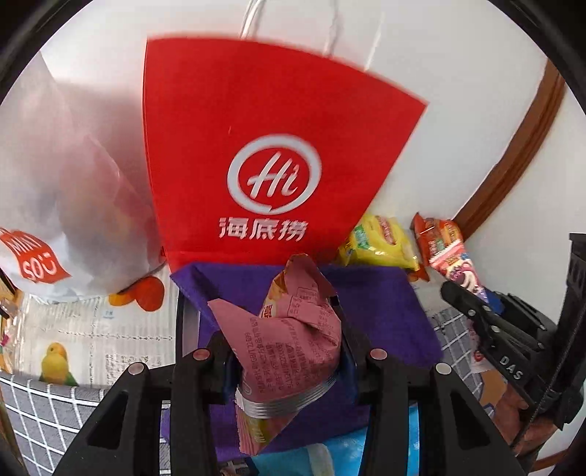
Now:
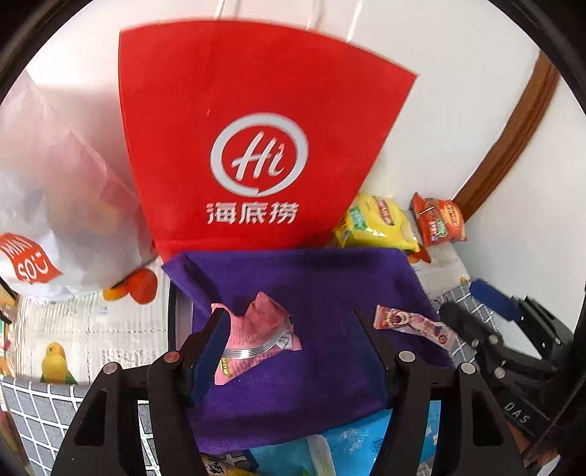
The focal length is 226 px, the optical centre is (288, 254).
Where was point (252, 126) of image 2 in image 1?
[270, 147]
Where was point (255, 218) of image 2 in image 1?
[265, 234]
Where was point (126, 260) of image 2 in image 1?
[135, 267]
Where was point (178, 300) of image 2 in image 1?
[185, 310]
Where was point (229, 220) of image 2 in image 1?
[240, 235]
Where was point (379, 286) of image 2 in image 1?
[379, 303]
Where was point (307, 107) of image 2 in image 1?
[323, 132]
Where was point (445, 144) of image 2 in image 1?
[447, 165]
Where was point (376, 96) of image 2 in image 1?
[387, 124]
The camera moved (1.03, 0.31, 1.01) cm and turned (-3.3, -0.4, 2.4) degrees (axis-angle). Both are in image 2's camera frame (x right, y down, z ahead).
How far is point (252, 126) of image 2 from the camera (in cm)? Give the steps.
In image 1: (270, 147)
Lens distortion: too large to triangulate
Estimated depth ≈ 15.2 cm
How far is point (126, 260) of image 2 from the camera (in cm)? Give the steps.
In image 1: (135, 267)
Lens distortion: too large to triangulate
Estimated depth ≈ 21.9 cm
